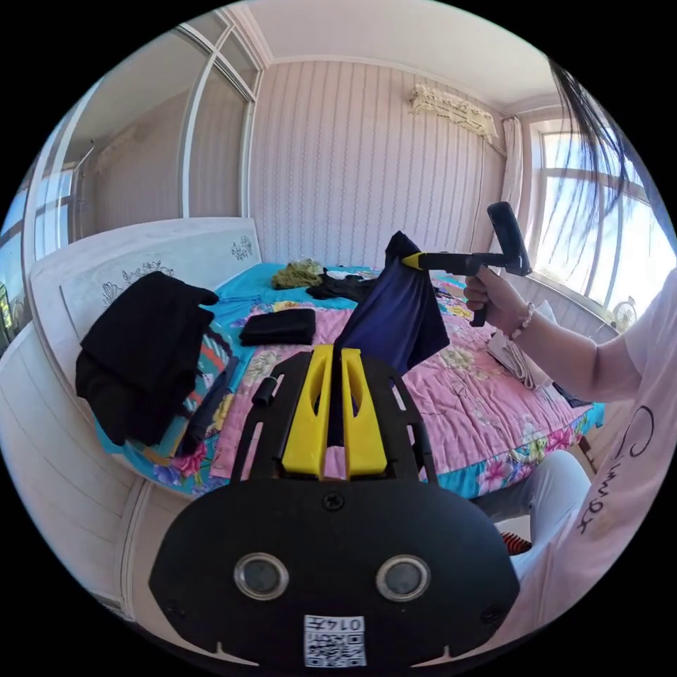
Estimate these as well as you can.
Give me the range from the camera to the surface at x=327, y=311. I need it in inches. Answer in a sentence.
The distance between the lens and the surface at x=327, y=311 is 41.3 in.

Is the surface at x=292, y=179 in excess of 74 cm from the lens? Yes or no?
Yes

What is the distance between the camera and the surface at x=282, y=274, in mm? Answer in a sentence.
The distance from the camera to the surface at x=282, y=274 is 1443 mm.

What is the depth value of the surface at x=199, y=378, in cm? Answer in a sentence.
The range from the camera to the surface at x=199, y=378 is 36.4 cm.

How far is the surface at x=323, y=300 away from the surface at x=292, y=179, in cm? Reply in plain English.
Straight-line distance, the surface at x=323, y=300 to the surface at x=292, y=179: 154.7 cm.

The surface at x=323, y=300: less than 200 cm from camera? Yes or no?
Yes

